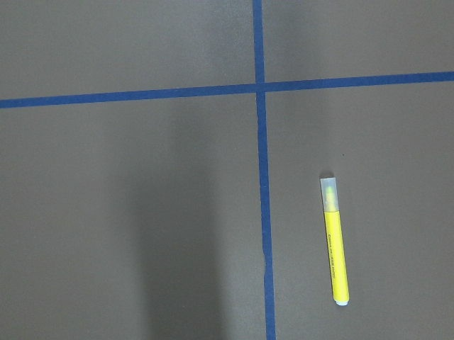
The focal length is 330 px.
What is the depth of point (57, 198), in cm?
37.9
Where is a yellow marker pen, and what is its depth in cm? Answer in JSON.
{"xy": [336, 256], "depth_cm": 34.9}
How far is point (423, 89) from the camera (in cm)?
35.2
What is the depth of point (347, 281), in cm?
35.0
